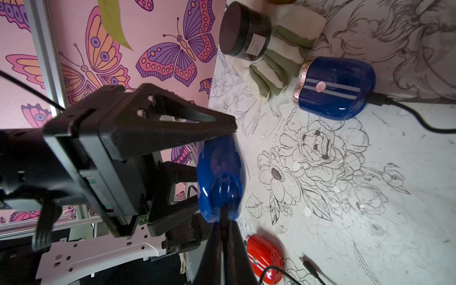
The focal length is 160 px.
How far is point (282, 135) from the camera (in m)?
0.252
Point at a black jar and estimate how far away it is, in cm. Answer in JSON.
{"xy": [246, 29], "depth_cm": 23.7}
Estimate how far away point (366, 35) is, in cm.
15.8
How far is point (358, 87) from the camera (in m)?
0.141
